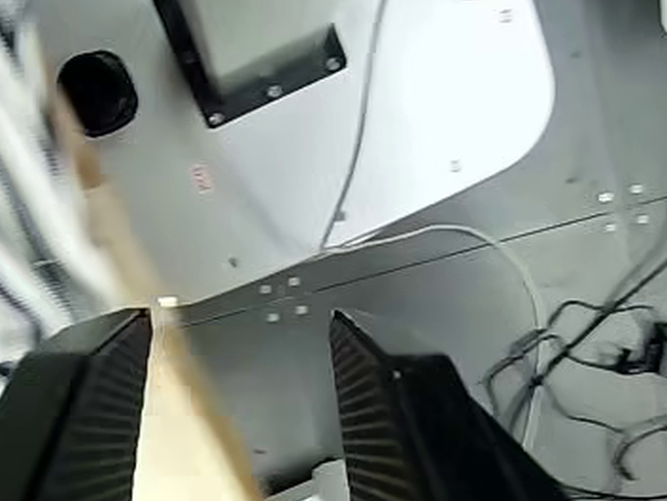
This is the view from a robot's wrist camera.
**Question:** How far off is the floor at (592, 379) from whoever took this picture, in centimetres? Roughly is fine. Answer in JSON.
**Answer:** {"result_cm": 85}

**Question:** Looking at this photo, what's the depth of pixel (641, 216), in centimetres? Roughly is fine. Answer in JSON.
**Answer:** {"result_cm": 85}

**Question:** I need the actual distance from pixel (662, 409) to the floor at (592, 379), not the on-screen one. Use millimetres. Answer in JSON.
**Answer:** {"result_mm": 103}

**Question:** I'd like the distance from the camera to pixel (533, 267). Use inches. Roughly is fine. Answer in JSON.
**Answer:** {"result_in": 33}

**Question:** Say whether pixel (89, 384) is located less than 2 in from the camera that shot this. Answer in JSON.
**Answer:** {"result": false}

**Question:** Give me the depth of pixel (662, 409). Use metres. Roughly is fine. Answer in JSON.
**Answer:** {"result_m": 0.85}

